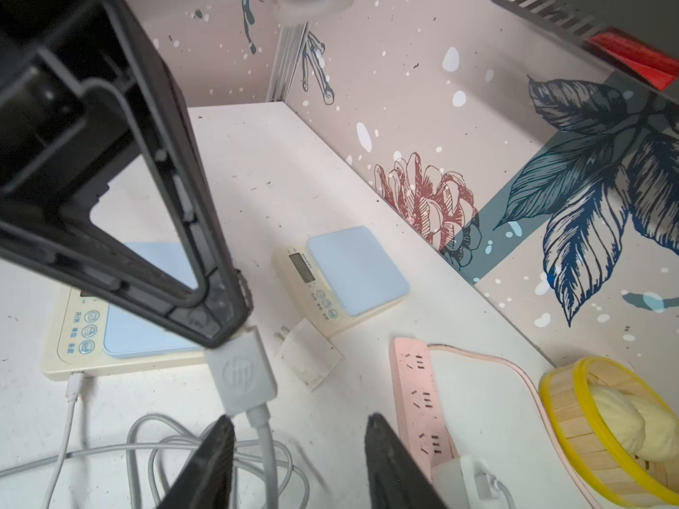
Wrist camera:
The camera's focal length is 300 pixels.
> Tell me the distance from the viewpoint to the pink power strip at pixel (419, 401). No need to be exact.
34 cm
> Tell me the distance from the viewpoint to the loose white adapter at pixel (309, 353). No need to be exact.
30 cm
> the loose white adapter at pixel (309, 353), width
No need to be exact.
6 cm
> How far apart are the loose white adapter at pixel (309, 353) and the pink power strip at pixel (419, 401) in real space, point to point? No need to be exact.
14 cm
